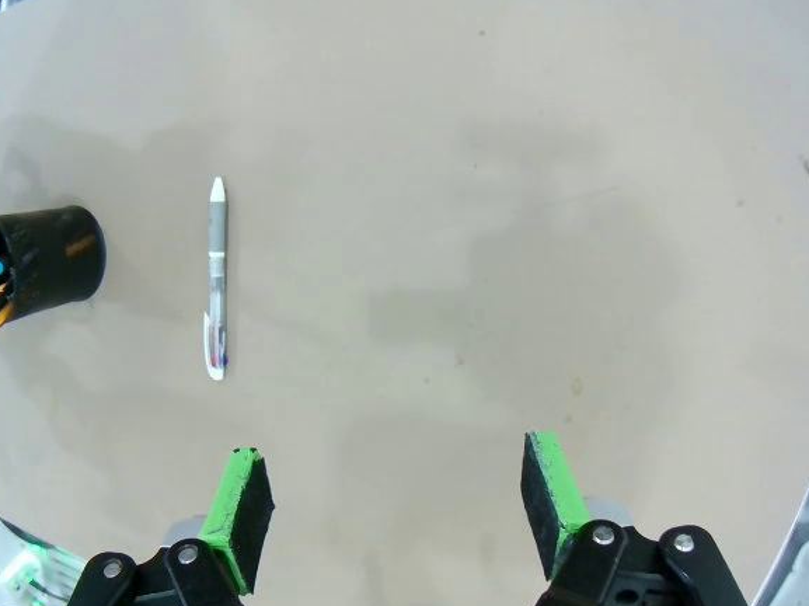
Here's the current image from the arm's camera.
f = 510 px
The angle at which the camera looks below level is 76 deg.
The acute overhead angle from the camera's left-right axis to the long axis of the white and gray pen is 85 deg.
